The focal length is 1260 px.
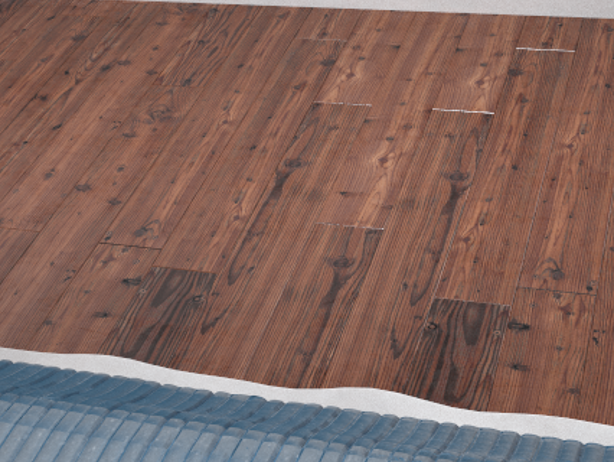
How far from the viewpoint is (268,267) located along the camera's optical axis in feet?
7.61

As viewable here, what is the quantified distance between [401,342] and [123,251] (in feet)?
1.96

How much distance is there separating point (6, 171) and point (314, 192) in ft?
2.25

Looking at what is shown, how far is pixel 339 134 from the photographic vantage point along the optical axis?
2634mm

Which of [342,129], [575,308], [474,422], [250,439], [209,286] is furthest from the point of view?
[342,129]

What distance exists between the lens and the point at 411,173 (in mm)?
2493

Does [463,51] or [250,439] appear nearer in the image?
[250,439]

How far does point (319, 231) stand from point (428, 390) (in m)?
0.46

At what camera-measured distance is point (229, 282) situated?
90.6 inches

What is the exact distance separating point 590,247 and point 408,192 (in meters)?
0.37

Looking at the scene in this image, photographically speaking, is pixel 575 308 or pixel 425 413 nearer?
pixel 425 413

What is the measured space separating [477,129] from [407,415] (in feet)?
2.68

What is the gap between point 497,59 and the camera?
2796 millimetres

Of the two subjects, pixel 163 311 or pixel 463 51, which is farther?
pixel 463 51

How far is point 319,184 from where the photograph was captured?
2504 mm

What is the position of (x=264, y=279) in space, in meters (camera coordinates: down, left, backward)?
(0.08, 0.08, -2.29)

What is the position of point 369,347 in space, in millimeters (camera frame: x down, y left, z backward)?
(187, -104, -2124)

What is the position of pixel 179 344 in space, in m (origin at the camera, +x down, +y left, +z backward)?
(0.19, 0.22, -2.19)

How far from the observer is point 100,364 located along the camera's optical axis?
2.15m

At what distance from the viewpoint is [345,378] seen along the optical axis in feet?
6.80

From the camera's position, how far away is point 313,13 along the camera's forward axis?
3.08 metres

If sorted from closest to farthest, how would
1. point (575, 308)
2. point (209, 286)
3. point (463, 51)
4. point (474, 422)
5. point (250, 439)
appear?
point (250, 439)
point (474, 422)
point (575, 308)
point (209, 286)
point (463, 51)

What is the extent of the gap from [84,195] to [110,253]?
0.71ft
